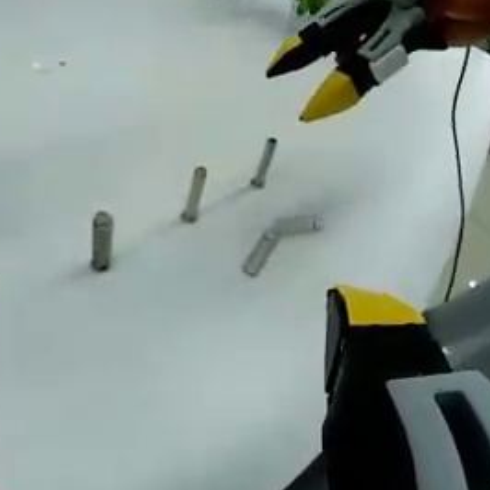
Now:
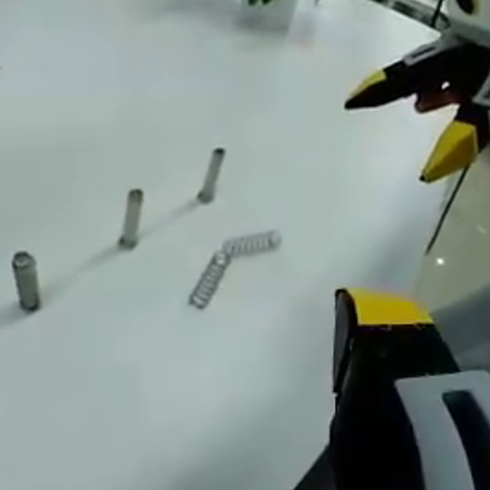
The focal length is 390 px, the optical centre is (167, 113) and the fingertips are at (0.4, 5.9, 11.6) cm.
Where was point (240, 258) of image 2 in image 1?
[288, 237]
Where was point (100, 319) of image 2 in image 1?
[163, 281]
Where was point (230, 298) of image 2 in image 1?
[279, 272]
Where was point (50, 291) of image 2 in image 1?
[118, 256]
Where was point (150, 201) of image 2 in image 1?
[210, 181]
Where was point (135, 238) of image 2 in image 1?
[195, 214]
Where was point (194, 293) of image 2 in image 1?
[246, 265]
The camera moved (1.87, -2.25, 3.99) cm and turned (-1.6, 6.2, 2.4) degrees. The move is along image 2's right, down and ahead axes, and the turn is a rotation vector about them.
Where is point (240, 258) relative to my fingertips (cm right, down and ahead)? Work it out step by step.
Match in image 1: (288, 237)
Lens distortion: large, but it has little effect on this depth
Without the rotation = (288, 237) rotated by (1.6, -6.2, -2.4) degrees = (247, 218)
Disparity in y = 218 - 258 = -40 px
Pixels from centre = 218 - 113 = 105 px
Depth = (focal length × move down - pixels from centre × move ahead) / disparity = (390 × (-2.25) - 105 × 3.99) / (-40) = (-877.5 - 418.95) / (-40) = -1296.45 / (-40) = 32.4 cm
Right of the camera ≈ 6.5 cm
Down from the camera ≈ 12.9 cm
Offset = (right, down, depth) - fingertips = (6.5, 12.9, 32.4) - (0.4, 5.9, 11.6) = (6.1, 7.0, 20.8) cm
Between the fingers? no
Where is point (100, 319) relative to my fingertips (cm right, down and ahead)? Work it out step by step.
Match in image 1: (163, 281)
Lens distortion: too large to triangulate
Estimated depth ≈ 24.8 cm
Right of the camera ≈ -4.8 cm
Down from the camera ≈ 14.8 cm
Offset = (right, down, depth) - fingertips = (-4.8, 14.8, 24.8) - (0.4, 5.9, 11.6) = (-5.2, 8.9, 13.2) cm
Between the fingers? no
